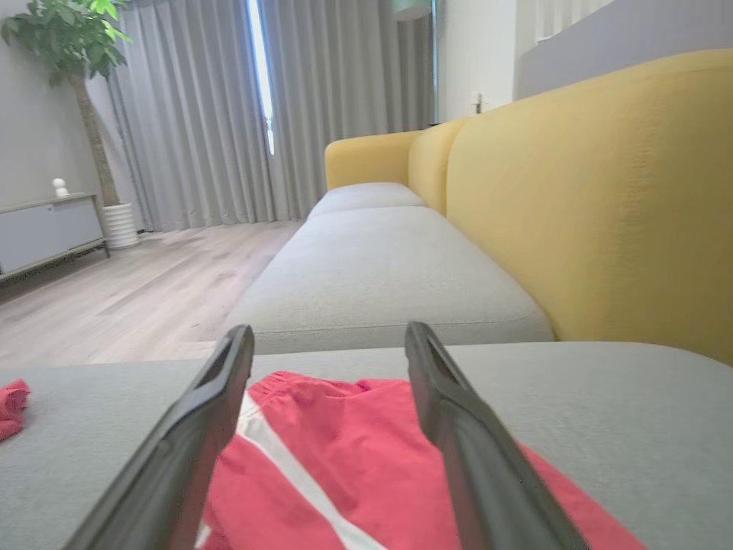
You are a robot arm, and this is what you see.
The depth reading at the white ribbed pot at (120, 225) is 2.87 metres.
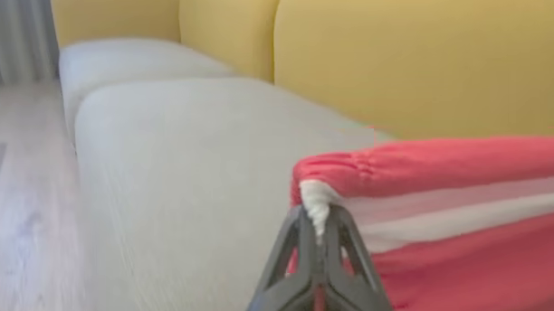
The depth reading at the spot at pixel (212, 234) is 0.49 metres.
